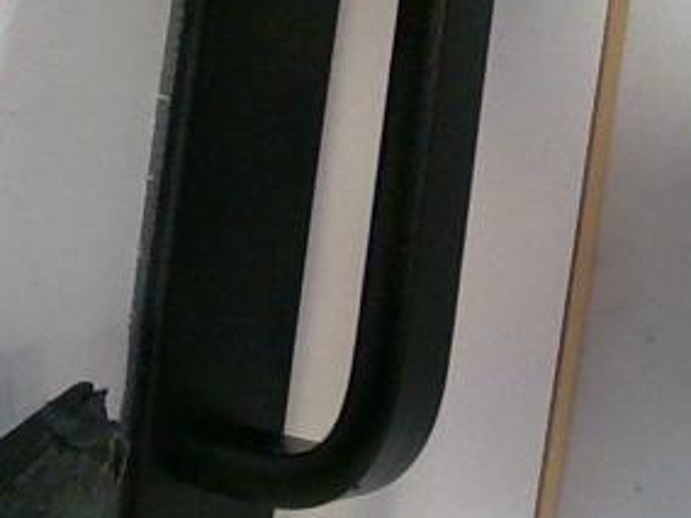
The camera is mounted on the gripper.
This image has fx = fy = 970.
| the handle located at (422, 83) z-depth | 4.4 inches |
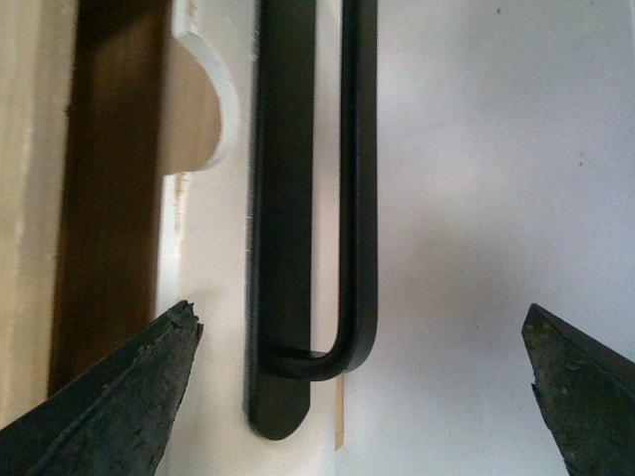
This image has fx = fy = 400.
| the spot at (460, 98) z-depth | 10.5 inches |
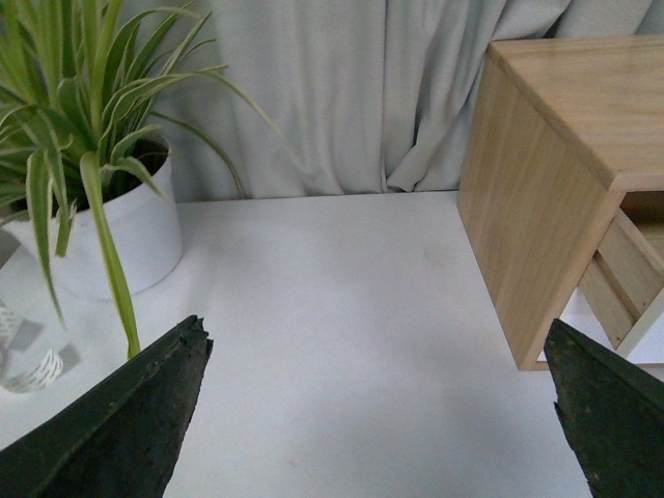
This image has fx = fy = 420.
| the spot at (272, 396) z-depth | 14.5 inches |
